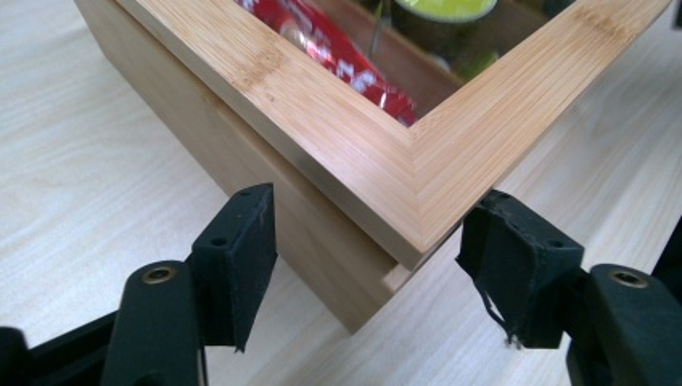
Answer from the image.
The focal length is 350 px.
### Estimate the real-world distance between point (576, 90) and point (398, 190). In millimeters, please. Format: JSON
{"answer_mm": 60}

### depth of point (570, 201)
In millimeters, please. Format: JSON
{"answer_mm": 204}

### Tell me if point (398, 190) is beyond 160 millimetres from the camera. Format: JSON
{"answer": false}

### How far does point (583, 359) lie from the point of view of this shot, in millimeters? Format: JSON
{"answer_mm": 63}

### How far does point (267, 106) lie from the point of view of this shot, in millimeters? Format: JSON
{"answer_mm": 91}

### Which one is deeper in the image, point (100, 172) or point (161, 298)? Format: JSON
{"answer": "point (100, 172)"}

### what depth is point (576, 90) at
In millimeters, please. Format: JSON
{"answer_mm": 90}

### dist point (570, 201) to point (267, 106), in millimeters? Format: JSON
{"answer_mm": 193}

